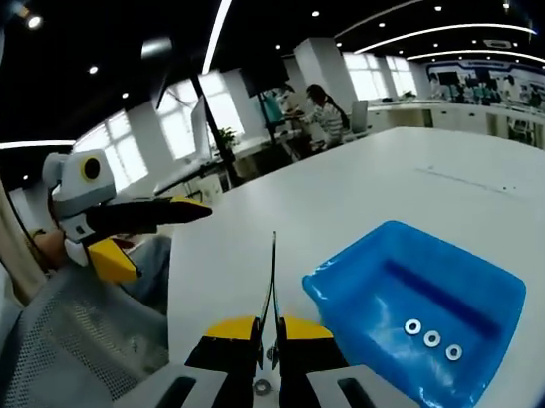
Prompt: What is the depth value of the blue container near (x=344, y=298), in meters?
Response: 0.183

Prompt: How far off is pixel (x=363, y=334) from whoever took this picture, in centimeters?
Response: 10.3

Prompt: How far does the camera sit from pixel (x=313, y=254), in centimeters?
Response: 27.6

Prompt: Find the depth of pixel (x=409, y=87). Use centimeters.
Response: 481.2

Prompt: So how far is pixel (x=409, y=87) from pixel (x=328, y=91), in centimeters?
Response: 396.2

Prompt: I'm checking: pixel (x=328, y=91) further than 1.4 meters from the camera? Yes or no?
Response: yes

